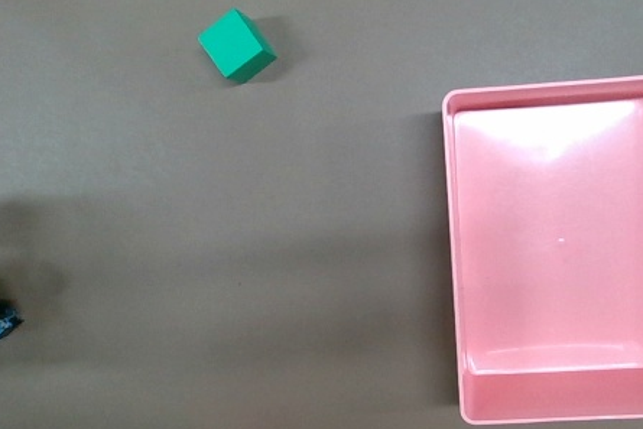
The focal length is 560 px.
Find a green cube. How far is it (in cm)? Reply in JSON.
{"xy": [234, 42], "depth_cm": 55.3}
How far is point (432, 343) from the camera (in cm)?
64.9
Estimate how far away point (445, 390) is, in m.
0.659
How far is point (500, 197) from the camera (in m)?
0.611
